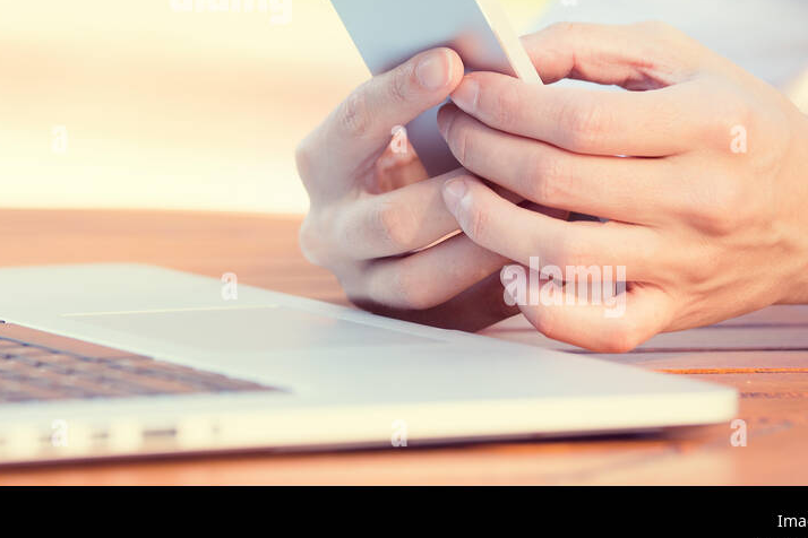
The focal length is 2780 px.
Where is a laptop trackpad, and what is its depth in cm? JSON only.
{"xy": [247, 330], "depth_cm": 94.3}
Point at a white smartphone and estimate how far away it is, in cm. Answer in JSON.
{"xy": [415, 5], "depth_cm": 96.6}
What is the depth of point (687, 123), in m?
0.942
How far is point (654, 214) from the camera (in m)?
0.948
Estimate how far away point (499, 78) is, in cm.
95.2
